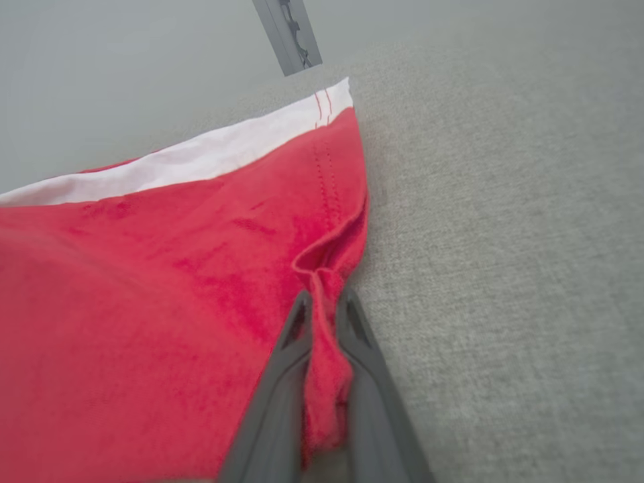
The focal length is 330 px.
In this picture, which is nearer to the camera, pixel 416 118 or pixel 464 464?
pixel 464 464

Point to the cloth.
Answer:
[93, 302]

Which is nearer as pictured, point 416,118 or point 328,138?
point 328,138

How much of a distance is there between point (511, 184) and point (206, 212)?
0.115 meters

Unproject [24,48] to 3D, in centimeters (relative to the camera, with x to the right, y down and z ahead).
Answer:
(-48.2, -31.3, 53.4)

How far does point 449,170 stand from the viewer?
0.127 m

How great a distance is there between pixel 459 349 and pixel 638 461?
3.9 centimetres

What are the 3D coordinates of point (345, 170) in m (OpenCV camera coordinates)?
(0.009, -0.027, 0.127)

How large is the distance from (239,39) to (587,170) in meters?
0.565

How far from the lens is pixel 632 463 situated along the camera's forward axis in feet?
0.190

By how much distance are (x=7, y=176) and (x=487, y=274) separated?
95.4cm

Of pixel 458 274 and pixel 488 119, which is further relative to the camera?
pixel 488 119

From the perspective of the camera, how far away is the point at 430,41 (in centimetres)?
22.8

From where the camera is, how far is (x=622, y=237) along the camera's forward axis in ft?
0.289

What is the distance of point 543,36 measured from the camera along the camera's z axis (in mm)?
182

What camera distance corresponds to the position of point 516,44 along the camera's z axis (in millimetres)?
184

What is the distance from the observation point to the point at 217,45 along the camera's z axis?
54.3cm

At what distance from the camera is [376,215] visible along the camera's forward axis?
4.83 inches
